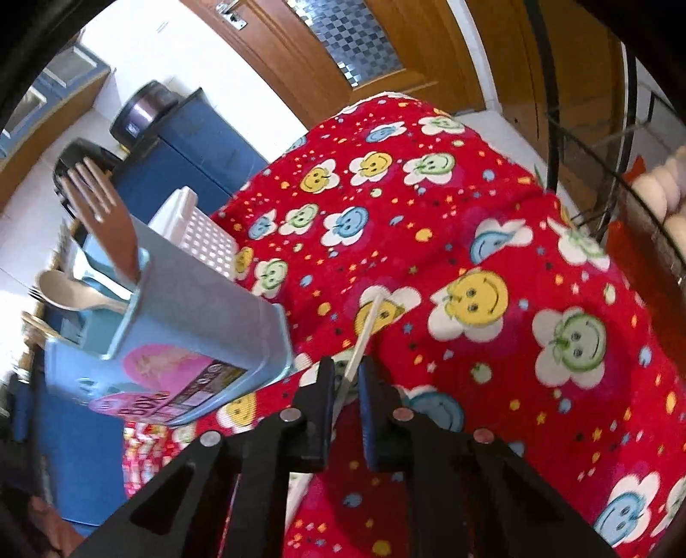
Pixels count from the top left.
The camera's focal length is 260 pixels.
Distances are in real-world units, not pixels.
> Distance, the spot at (351, 73) to the spot at (136, 332)? Round it. Write numbers in words.
one hundred twenty-two centimetres
> Estimate the camera's range to the spot at (138, 171). Round it. Write numbers in words.
fifty-eight centimetres
> Is the separation between the spot at (351, 73) and the camera under 60 centimetres? Reply YES or NO.
NO
> Could you tell me how far apart the spot at (196, 191) and the spot at (138, 171) really are? Round it. Write numbers in words.
twenty-six centimetres
